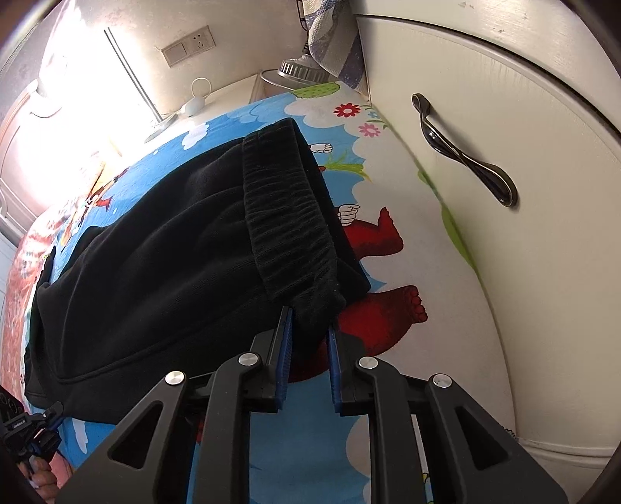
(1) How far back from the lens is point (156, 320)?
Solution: roughly 13.9cm
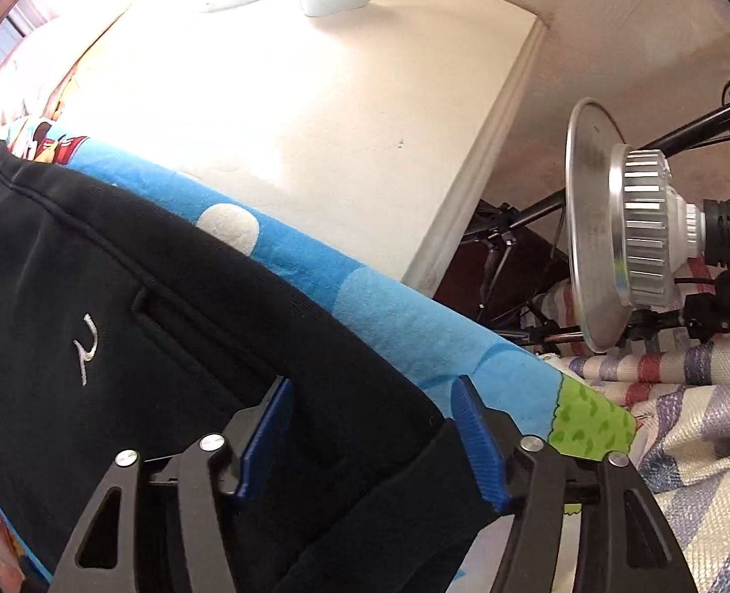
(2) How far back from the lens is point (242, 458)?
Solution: roughly 6.7cm
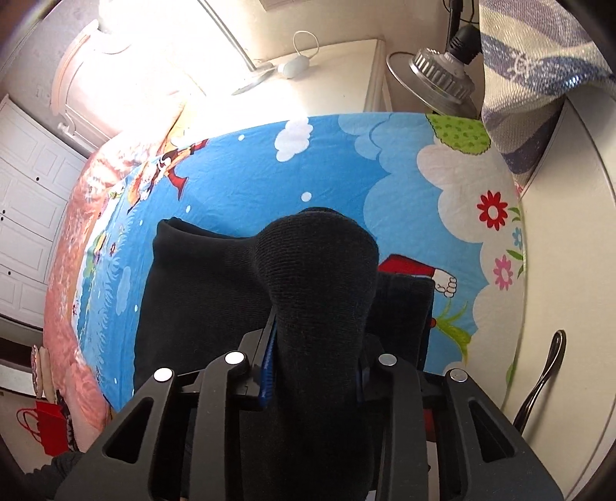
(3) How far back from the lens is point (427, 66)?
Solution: roughly 23.9cm
